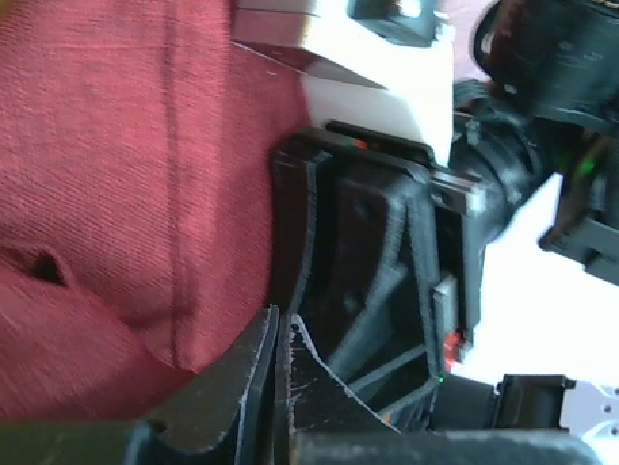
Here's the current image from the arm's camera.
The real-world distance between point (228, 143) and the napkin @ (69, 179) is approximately 2.7 in.
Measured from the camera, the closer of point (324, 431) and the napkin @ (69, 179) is point (324, 431).
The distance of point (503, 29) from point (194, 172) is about 5.3 in.
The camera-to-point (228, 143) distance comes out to 6.9 in.
